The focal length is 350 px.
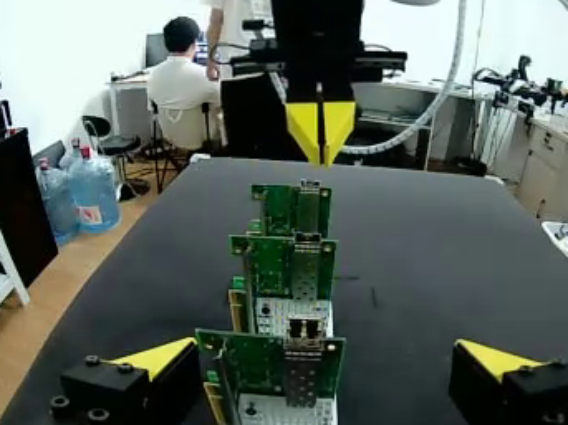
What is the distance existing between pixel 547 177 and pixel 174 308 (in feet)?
6.73

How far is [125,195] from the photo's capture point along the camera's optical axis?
2.26m

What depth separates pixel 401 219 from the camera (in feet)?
1.75

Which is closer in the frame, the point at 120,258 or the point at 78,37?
the point at 120,258

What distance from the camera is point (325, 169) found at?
0.71m

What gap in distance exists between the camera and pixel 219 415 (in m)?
0.17

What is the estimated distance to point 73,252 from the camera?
1682 mm

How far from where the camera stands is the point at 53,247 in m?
1.61

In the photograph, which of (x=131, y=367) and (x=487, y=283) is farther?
(x=487, y=283)

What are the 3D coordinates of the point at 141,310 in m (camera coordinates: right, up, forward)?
(-0.159, -0.106, 0.351)

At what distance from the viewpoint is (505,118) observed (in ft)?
7.04

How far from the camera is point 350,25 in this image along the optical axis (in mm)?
238

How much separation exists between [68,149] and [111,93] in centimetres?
65.5

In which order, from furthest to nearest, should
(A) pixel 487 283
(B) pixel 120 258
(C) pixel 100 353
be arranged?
(B) pixel 120 258 → (A) pixel 487 283 → (C) pixel 100 353

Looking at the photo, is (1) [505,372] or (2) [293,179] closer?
(1) [505,372]

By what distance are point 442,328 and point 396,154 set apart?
2.61 metres

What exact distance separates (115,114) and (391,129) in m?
2.31

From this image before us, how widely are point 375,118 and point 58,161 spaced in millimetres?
2372

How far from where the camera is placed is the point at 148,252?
0.45 meters

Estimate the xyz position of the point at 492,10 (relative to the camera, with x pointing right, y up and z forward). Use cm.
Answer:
(174.9, 178.9, 225.0)

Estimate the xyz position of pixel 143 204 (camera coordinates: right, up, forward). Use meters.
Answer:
(-0.940, 0.057, 2.190)

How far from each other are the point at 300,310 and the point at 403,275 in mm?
229

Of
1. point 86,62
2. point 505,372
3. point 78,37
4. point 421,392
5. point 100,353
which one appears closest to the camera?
point 505,372
